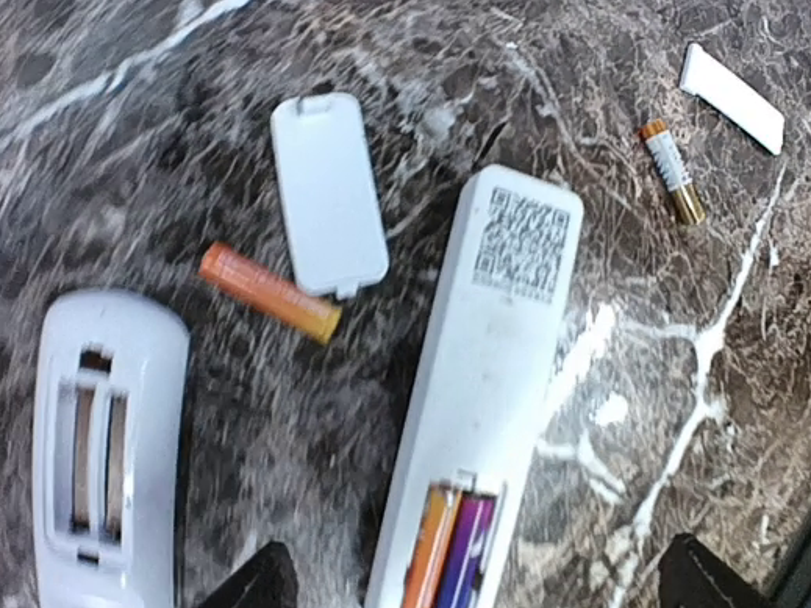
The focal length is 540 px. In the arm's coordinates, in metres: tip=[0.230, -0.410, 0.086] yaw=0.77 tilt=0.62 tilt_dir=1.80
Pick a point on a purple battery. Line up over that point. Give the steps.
Purple battery: pixel (475, 511)
Spot straight below the gripper: (417, 503)
Gap right in the image ≈ 0.016 m
Gap up in the image ≈ -0.005 m
Image right, in the arm's axes = (cos(yaw), sin(yaw)) = (cos(0.77), sin(0.77)) = (0.718, 0.696)
Image up, in the arm's axes = (-sin(yaw), cos(yaw)) = (-0.696, 0.718)
Move = gap right × image right + gap up × image up = 0.016 × (0.718, 0.696) + (-0.005) × (-0.696, 0.718) = (0.015, 0.008) m
Goal = tip + move = (0.230, -0.410) + (0.015, 0.008) = (0.245, -0.402) m
Length of the move = √(0.015² + 0.008²) = 0.017 m
Lined up already (within 0.02 m)? 0.017 < 0.02, so yes
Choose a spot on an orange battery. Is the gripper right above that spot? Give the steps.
Orange battery: pixel (250, 283)
Spot straight below the gripper: (417, 503)
Gap right in the image ≈ -0.045 m
Gap up in the image ≈ 0.061 m
Image right, in the arm's axes = (cos(yaw), sin(yaw)) = (cos(0.77), sin(0.77)) = (0.718, 0.696)
Image up, in the arm's axes = (-sin(yaw), cos(yaw)) = (-0.696, 0.718)
Move = gap right × image right + gap up × image up = -0.045 × (0.718, 0.696) + 0.061 × (-0.696, 0.718) = (-0.075, 0.012) m
Goal = tip + move = (0.230, -0.410) + (-0.075, 0.012) = (0.155, -0.398) m
Length of the move = √((-0.075)² + 0.012²) = 0.076 m
Lined up (within 0.02 m)? 0.076 ≥ 0.02, so no
